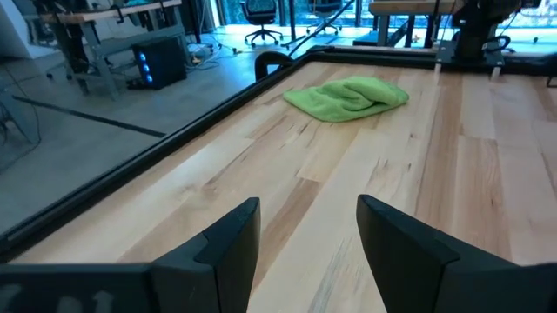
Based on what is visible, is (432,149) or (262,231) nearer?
(262,231)

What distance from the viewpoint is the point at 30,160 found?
6.941 feet

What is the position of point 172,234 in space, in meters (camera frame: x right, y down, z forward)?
(-0.108, 0.075, 0.280)

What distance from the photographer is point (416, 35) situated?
308.9 cm

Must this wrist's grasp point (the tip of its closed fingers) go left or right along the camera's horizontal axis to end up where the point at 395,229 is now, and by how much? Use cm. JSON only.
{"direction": "right", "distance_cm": 2.1}

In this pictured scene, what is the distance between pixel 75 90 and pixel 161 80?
3.845 feet

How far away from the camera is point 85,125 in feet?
8.453

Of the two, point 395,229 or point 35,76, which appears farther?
point 35,76

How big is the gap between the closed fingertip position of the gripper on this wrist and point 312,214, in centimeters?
18.4

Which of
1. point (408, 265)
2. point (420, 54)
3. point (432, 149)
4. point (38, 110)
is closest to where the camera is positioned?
point (408, 265)

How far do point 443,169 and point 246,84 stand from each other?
3.021 meters

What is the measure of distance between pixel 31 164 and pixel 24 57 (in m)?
3.673

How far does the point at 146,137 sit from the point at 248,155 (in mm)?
2178

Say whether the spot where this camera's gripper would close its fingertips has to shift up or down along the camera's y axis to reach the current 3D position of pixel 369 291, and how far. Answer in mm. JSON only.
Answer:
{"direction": "down", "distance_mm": 83}

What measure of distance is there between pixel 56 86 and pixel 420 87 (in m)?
4.533

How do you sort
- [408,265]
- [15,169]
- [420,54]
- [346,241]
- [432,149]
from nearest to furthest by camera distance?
1. [408,265]
2. [346,241]
3. [432,149]
4. [420,54]
5. [15,169]

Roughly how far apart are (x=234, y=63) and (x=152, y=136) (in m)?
2.061

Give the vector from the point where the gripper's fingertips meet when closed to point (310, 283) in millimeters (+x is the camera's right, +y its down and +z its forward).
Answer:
(13, 81, 116)

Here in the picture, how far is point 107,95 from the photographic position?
3.221 metres

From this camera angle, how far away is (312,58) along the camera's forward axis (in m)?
0.755

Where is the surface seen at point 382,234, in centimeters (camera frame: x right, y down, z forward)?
(3.0, 2.2, 8.4)

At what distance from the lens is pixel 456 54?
617 millimetres

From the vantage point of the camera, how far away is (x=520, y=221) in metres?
0.259

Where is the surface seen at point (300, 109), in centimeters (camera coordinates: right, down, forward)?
(3.4, -8.7, 50.0)

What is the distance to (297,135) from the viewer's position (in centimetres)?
42.7

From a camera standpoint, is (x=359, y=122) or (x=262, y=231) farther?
(x=359, y=122)

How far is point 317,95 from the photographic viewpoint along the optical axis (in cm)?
47.9
